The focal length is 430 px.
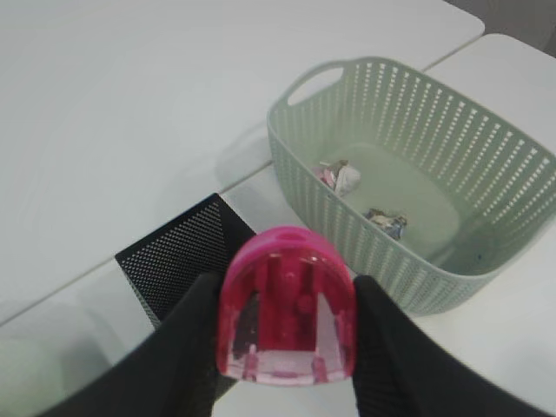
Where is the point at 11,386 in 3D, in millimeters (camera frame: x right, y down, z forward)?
(-168, 121, 270)

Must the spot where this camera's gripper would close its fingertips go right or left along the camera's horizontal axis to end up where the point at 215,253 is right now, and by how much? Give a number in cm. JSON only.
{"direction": "left", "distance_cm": 4.9}

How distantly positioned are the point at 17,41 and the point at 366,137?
46.4 centimetres

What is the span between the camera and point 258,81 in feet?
1.694

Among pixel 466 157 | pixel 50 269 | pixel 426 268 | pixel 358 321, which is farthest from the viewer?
pixel 466 157

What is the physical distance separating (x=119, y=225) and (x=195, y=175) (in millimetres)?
84

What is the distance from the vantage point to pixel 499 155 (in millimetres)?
355

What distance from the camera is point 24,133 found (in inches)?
17.81

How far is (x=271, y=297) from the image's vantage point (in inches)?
4.20

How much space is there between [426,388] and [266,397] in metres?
0.256

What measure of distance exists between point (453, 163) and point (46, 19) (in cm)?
56.0

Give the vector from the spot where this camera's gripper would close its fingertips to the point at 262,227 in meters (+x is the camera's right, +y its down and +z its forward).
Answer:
(-0.017, -0.002, 0.266)

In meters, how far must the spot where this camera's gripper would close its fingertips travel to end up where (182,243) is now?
0.168

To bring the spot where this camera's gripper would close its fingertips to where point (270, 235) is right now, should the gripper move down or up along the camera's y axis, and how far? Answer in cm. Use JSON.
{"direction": "up", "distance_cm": 2.1}

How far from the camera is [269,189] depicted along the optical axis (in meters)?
0.414

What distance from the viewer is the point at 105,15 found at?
601 mm

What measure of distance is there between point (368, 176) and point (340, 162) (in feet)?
0.155

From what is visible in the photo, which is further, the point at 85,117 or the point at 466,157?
the point at 85,117

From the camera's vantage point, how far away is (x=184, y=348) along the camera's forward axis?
0.082 metres

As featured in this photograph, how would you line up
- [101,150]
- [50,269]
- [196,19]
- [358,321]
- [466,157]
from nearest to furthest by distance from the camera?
[358,321]
[50,269]
[466,157]
[101,150]
[196,19]

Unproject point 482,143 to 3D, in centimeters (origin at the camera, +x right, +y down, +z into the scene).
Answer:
(17.2, -4.2, 36.4)

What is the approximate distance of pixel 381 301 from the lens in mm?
100

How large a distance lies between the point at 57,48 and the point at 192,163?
0.276 meters

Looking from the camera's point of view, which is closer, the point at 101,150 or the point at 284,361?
the point at 284,361

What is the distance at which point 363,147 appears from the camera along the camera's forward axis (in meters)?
0.448

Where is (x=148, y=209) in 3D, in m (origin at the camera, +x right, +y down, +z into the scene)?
(-0.119, 0.015, 0.394)

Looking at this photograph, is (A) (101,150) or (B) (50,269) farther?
(A) (101,150)
